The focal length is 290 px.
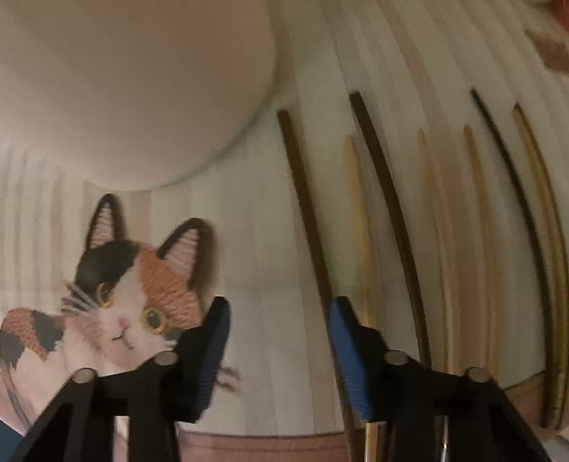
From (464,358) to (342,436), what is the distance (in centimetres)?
8.2

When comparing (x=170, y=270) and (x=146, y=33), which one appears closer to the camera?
(x=146, y=33)

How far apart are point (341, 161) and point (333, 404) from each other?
0.132 metres

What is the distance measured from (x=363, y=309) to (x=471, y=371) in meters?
0.075

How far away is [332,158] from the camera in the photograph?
0.149m

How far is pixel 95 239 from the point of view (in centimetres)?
15.8

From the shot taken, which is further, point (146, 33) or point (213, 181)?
point (213, 181)

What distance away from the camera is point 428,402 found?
5.8 cm

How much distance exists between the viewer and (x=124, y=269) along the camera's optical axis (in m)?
0.154

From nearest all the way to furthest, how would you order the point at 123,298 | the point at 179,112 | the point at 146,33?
the point at 146,33
the point at 179,112
the point at 123,298

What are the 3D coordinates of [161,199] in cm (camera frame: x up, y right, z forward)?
(1.8, -7.2, 15.6)

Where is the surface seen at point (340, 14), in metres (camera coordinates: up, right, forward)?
(0.158, 0.041, 0.162)

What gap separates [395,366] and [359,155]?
4.34 inches

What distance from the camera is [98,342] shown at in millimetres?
150

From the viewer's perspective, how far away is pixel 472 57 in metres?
0.149

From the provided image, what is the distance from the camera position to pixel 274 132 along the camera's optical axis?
15.4 centimetres

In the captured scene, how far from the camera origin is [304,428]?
0.133 m
